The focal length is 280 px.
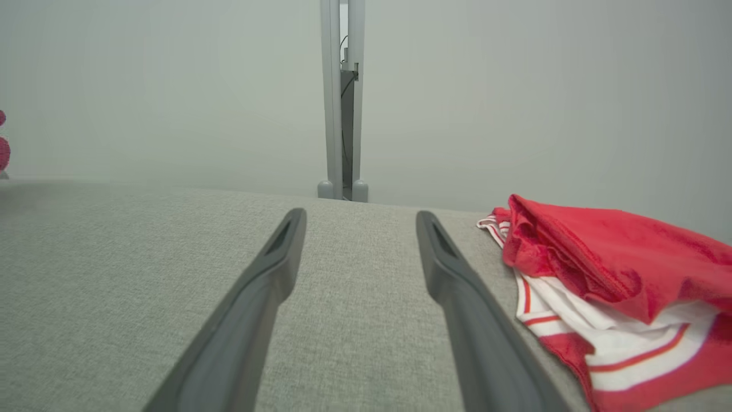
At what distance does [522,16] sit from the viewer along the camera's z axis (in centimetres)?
47.7

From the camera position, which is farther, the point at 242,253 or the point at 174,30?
the point at 174,30

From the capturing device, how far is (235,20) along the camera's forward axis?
0.53 m

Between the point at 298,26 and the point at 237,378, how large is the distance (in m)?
0.64

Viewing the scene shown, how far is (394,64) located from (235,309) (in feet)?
1.95

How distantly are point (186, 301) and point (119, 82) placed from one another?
72.7 centimetres

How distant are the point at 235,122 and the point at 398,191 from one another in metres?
0.41

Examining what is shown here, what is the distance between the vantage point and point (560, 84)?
1.717 ft

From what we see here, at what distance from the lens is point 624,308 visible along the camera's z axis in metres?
0.16

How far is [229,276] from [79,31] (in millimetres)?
789

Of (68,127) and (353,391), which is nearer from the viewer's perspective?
(353,391)

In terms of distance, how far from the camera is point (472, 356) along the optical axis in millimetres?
63

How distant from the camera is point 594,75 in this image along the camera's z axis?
1.666 ft

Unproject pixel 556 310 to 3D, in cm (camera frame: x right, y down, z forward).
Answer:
(12.6, 5.5, 18.3)

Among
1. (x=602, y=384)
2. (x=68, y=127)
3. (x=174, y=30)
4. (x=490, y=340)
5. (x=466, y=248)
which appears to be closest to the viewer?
(x=490, y=340)

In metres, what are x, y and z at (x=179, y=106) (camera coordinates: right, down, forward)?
(-0.434, -0.277, 0.627)

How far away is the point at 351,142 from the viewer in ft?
2.13

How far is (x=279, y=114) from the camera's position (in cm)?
61.1

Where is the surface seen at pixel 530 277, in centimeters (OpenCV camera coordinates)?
(12.8, 3.9, 21.8)

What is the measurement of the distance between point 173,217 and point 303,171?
406mm

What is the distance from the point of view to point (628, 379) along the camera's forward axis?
5.48 inches

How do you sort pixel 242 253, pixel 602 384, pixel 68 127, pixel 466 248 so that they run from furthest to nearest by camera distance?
pixel 68 127 > pixel 466 248 > pixel 242 253 > pixel 602 384

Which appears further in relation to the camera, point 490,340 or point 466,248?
point 466,248
